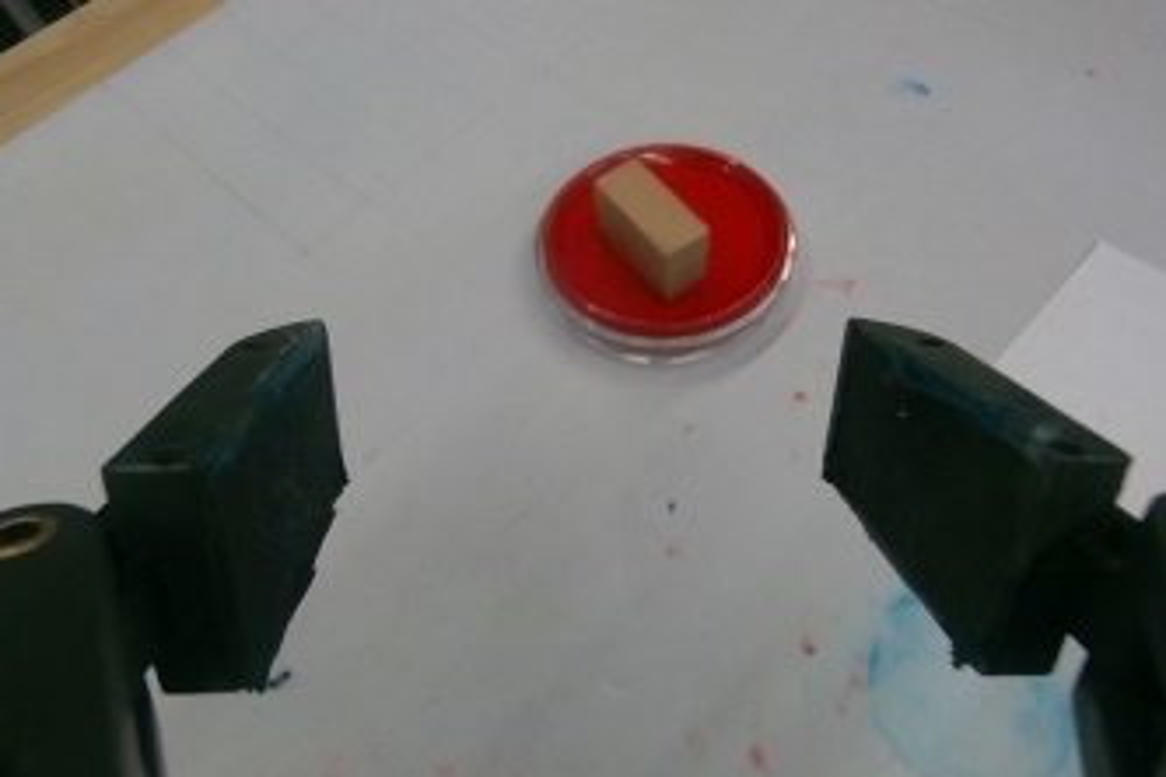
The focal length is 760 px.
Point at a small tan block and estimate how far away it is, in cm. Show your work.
Pixel: (653, 218)
Edge pixels: (599, 177), (701, 279)
Apparent size = sqrt((701 - 599)**2 + (279 - 177)**2) = 144 px
Physical size ~ 4.1 cm
Depth = focal length * physical size / apparent size = 760 * 4.1 / 144 = 21.6 cm
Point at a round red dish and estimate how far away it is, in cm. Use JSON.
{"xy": [716, 285], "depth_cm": 22.5}
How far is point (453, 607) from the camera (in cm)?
20.2
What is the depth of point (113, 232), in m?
0.282
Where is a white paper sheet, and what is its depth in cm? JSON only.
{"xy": [1157, 362], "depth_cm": 21.3}
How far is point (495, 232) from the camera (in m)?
0.262
